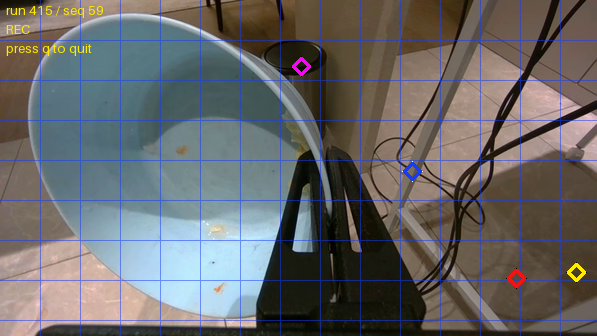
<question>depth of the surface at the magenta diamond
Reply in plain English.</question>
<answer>About 85.1 centimetres from the camera.</answer>
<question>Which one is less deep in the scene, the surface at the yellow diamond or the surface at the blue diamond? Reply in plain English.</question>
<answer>Looks like the surface at the blue diamond.</answer>
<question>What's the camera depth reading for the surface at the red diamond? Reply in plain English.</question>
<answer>It's 78.0 centimetres away.</answer>
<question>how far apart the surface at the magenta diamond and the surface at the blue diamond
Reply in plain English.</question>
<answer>About 44.3 centimetres apart.</answer>
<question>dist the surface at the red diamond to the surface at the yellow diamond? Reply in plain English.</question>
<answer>Best guess: 17.7 centimetres.</answer>
